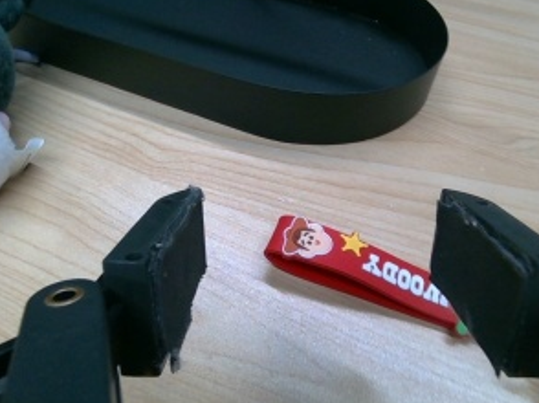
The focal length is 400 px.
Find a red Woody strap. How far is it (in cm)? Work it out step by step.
Pixel: (323, 255)
Edge pixels: (362, 297), (379, 249)
Apparent size = √((379 − 362)² + (297 − 249)²) = 51 px
Actual size ≈ 1.8 cm
Distance from the camera = focal length × actual size / apparent size = 400 × 1.8 / 51 = 14.1 cm
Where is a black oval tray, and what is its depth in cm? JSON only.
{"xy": [299, 61], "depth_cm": 24.2}
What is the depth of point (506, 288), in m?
0.08
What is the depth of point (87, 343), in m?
0.06
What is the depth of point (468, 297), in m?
0.09
